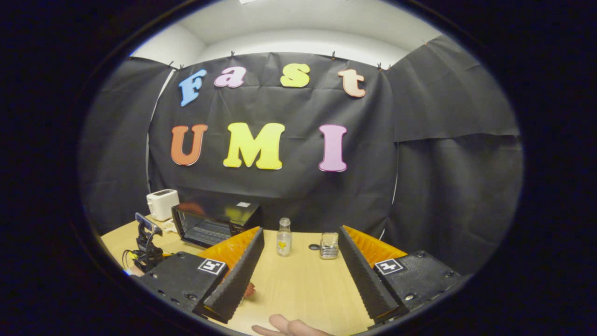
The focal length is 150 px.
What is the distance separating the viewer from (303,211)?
0.865 m

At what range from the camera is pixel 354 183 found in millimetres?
873

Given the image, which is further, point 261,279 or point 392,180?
point 392,180

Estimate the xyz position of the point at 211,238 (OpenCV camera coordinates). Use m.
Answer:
(-0.385, 0.338, 0.515)

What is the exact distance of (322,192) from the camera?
868 mm

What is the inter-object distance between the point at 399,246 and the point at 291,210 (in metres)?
0.729

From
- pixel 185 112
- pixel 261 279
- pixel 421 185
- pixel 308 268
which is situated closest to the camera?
pixel 261 279

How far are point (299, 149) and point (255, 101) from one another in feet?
1.519

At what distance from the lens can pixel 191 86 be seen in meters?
0.765

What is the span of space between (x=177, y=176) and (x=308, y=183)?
92.8 cm

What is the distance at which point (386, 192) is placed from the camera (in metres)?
0.864

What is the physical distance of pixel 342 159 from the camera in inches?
34.18

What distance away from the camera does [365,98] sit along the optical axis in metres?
0.860

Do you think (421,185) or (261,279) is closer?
(261,279)

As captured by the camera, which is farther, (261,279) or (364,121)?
(364,121)

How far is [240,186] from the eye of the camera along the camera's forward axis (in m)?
0.849

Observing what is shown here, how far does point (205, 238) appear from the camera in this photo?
0.505m

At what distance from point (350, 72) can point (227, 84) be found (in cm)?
91.3

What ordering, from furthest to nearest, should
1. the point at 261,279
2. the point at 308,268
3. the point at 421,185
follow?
the point at 421,185, the point at 308,268, the point at 261,279

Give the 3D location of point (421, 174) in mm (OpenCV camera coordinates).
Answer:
(654, 21, 612)

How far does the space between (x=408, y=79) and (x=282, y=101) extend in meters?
0.900

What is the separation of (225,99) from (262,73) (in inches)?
13.34

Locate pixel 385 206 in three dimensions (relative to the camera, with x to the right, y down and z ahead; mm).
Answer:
(573, 271, 867)
